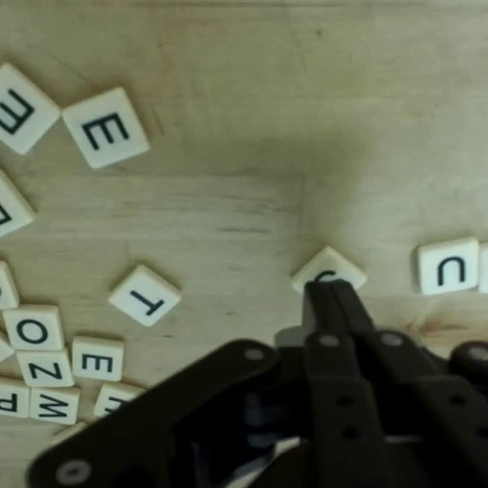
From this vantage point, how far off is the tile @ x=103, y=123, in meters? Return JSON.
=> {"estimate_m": 0.147}
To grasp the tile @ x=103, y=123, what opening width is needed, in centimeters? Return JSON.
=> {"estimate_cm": 1.9}
